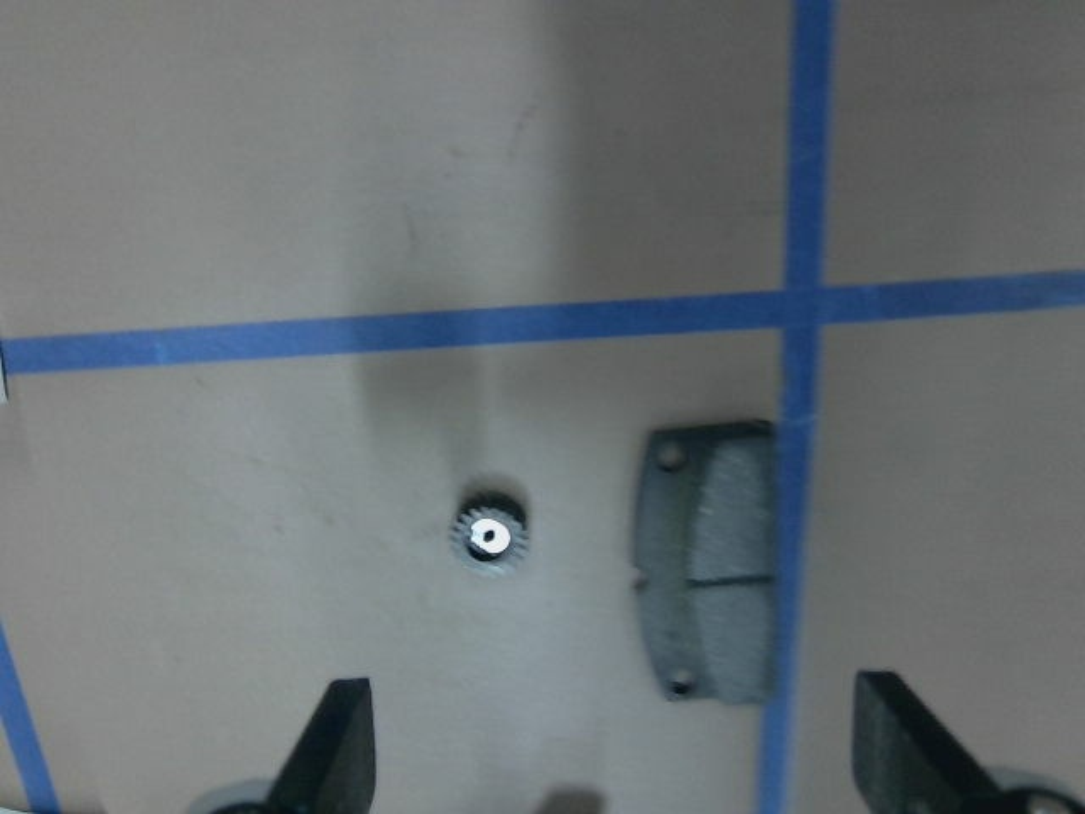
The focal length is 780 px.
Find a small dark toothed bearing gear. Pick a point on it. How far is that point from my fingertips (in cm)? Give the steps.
Where the fingertips would meet: pixel (607, 691), depth: about 16.0 cm
Small dark toothed bearing gear: pixel (492, 524), depth: about 23.9 cm
Forward = object depth - fingertip depth = 23.9 - 16.0 = 7.9 cm
Right of the fingertips: about -2.9 cm
Down from the fingertips: about -2.2 cm
Total distance = sqrt(forward^2 + right^2 + down^2) = sqrt(7.9^2 + (-2.9)^2 + (-2.2)^2) = 8.7 cm
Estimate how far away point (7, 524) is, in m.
0.240
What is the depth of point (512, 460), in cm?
23.5
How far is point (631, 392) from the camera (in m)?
0.231
